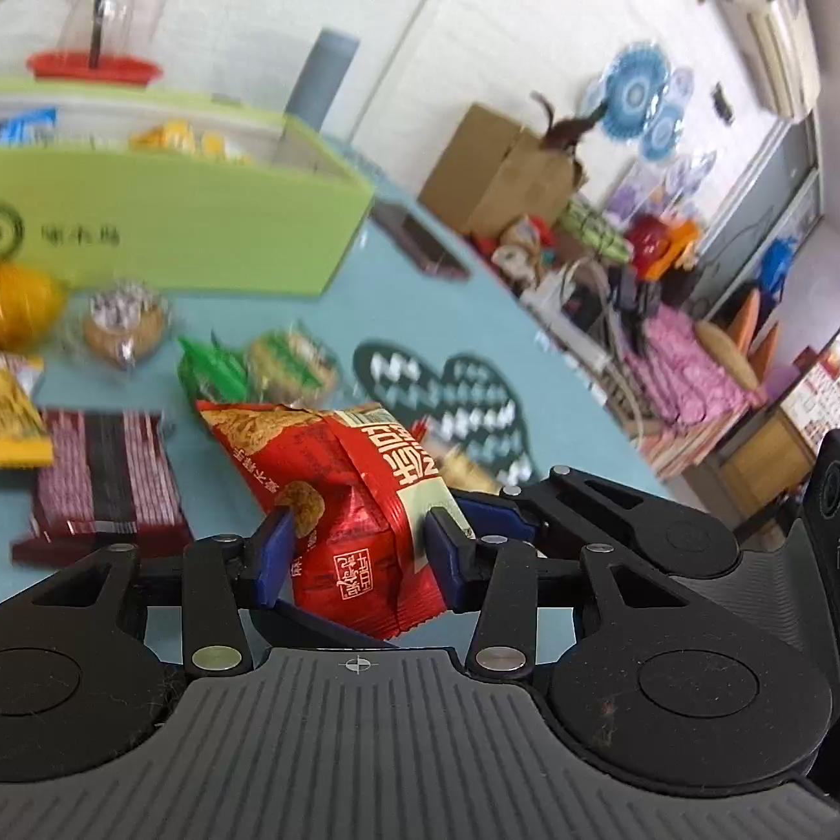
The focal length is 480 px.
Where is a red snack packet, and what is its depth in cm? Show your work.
Location: (359, 483)
Edges: (304, 410), (413, 626)
Apparent size = √((413 - 304)² + (626 - 410)²) = 242 px
Actual size ≈ 7.7 cm
Depth = focal length × actual size / apparent size = 480 × 7.7 / 242 = 15.3 cm
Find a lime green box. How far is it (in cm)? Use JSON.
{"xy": [83, 208], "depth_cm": 20.2}
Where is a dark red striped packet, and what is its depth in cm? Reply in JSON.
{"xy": [108, 488], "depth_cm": 14.9}
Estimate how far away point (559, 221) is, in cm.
95.4
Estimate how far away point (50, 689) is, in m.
0.047
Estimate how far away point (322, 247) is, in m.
0.304
